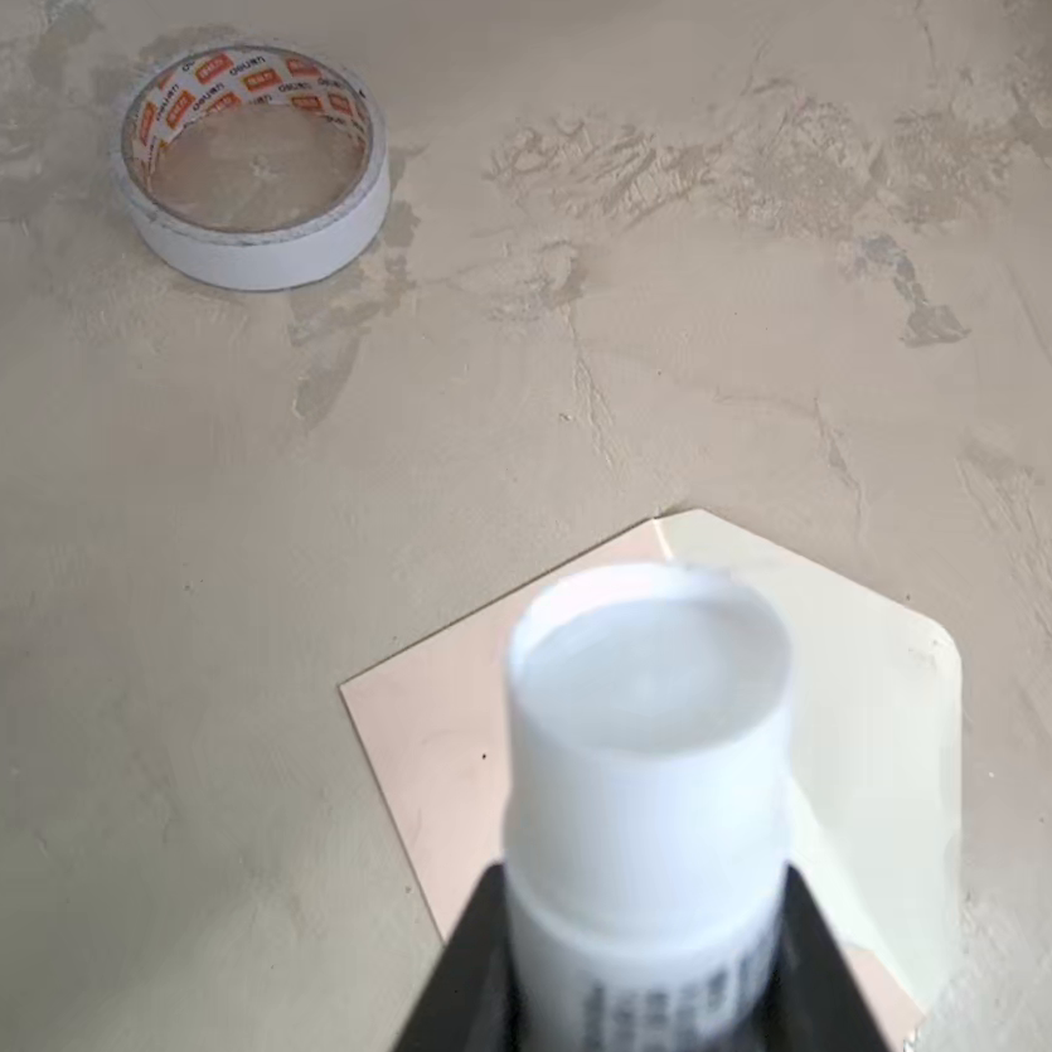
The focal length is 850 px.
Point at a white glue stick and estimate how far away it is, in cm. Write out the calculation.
Position in the image: (670, 903)
Edges: (506, 886), (782, 888)
Size in pixels = √((782 - 506)² + (888 - 886)²) = 276 px
Real size ≈ 2.2 cm
Distance from the camera = focal length · real size / size in pixels = 850 · 2.2 / 276 = 6.8 cm
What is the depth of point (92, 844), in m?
0.223
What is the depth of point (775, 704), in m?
0.064
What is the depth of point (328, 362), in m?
0.294
